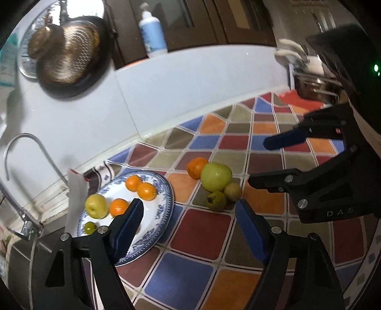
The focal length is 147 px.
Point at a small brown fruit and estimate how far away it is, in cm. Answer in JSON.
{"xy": [233, 191], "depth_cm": 19.7}
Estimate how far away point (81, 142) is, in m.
0.32
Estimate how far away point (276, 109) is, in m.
0.44
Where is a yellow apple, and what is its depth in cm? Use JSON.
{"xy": [96, 205], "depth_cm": 22.1}
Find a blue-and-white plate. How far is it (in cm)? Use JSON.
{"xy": [164, 207], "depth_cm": 22.0}
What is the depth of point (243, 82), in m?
0.44
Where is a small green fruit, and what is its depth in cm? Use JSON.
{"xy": [216, 200], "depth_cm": 19.2}
